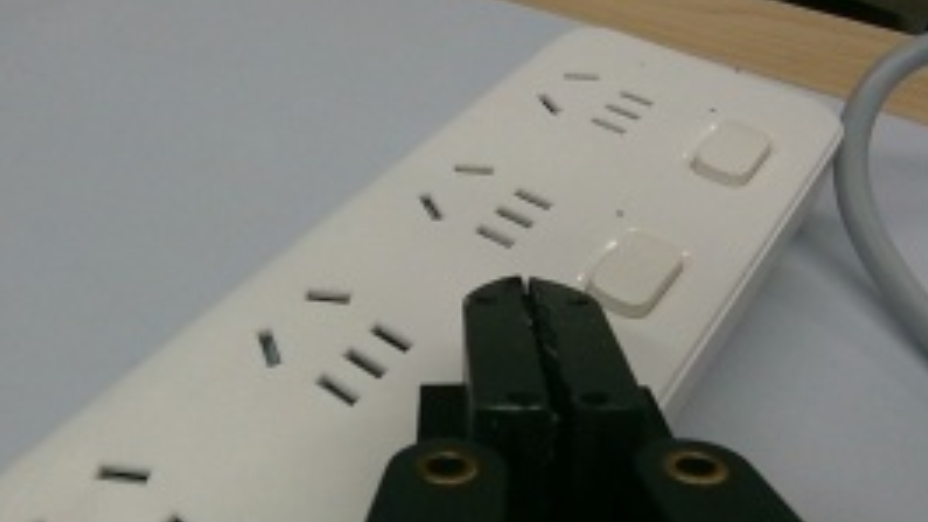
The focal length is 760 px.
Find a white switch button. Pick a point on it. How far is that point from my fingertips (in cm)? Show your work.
Where the fingertips would meet: at (517, 341), depth ≈ 11.2 cm
White switch button: at (632, 278), depth ≈ 12.8 cm
Forward = object depth - fingertip depth = 12.8 - 11.2 = 1.6 cm
Right of the fingertips ≈ 2.0 cm
Down from the fingertips ≈ -1.0 cm
Total distance = sqrt(forward^2 + right^2 + down^2) = sqrt(1.6^2 + 2.0^2 + (-1.0)^2) = 2.7 cm
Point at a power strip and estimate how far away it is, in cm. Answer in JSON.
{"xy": [621, 176], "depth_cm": 14.7}
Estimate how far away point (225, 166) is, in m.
0.199
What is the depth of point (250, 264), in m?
0.174
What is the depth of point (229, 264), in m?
0.174
